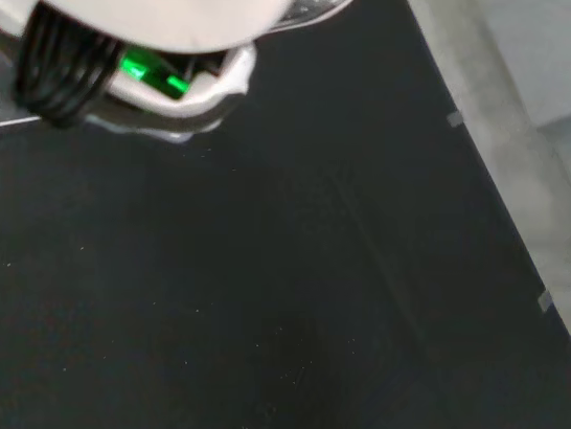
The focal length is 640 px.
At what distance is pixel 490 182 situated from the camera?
0.805 meters

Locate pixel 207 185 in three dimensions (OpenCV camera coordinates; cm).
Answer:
(-5.8, -2.1, 47.6)

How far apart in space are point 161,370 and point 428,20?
663mm

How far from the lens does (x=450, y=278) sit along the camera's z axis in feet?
2.178

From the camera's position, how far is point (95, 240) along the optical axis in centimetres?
39.8

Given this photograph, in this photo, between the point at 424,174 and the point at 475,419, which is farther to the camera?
the point at 424,174

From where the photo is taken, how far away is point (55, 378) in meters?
0.355

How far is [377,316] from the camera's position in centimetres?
56.1

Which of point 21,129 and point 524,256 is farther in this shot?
point 524,256

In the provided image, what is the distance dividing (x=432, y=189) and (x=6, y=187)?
1.508 ft

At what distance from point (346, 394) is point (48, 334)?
0.242 metres

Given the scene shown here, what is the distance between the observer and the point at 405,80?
2.420ft

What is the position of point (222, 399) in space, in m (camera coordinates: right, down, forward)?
(-0.042, 0.122, 0.423)

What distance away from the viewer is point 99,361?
0.375 m

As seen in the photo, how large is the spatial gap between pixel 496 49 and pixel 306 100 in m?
0.463

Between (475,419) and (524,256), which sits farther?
(524,256)

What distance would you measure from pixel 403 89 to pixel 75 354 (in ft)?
1.616

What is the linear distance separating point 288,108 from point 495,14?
1.679 feet

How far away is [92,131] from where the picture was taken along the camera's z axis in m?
0.422

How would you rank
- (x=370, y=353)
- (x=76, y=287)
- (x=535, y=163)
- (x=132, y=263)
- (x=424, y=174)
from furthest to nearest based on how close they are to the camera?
(x=535, y=163) → (x=424, y=174) → (x=370, y=353) → (x=132, y=263) → (x=76, y=287)

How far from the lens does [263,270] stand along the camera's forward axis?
48.6cm

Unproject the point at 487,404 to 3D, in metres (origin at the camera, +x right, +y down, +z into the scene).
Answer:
(0.201, 0.189, 0.634)

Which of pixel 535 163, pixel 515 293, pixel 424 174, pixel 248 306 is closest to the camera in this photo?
pixel 248 306
